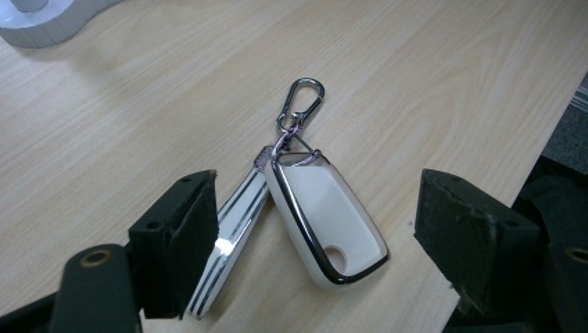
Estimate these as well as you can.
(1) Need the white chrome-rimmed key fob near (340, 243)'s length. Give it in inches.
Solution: Somewhere around 2.6 in.
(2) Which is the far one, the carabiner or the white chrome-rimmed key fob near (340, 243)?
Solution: It's the carabiner.
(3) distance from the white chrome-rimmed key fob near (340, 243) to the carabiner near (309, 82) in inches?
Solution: 4.3 in
